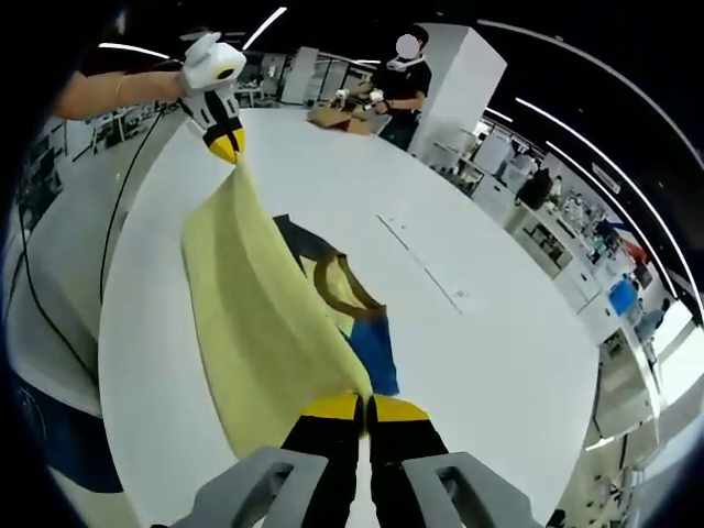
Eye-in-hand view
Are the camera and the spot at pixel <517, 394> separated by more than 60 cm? No
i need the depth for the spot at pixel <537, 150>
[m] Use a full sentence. Seen from the camera, the spot at pixel <537, 150> lies at a depth of 3.759 m.
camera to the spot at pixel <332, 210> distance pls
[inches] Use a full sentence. The estimated depth of the spot at pixel <332, 210> from the camera is 18.7 in.
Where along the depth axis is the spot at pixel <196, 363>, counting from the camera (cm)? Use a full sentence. Looking through the camera, the spot at pixel <196, 363> is about 20.1 cm away.
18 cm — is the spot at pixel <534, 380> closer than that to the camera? No
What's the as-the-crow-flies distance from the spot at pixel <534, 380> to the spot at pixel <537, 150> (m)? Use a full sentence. As the crow flies, the spot at pixel <534, 380> to the spot at pixel <537, 150> is 6.306 m.
